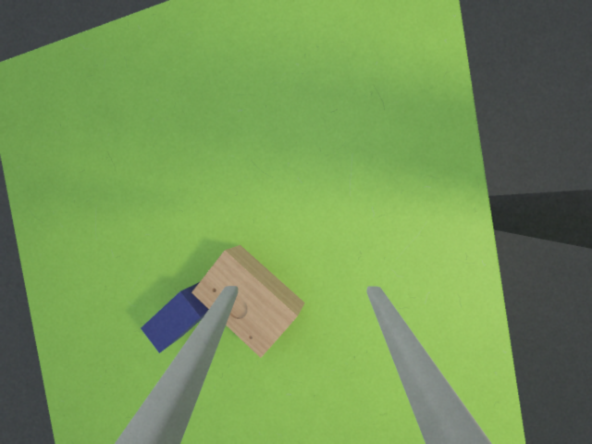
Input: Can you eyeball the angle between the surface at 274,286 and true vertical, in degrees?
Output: 0°
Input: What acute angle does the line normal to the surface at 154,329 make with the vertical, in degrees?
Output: 0°
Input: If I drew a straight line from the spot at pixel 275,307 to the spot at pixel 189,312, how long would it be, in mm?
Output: 107 mm
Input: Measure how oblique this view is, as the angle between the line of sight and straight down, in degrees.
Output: 13°
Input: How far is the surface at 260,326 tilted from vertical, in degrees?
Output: 90°
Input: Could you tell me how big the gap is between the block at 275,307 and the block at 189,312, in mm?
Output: 8 mm
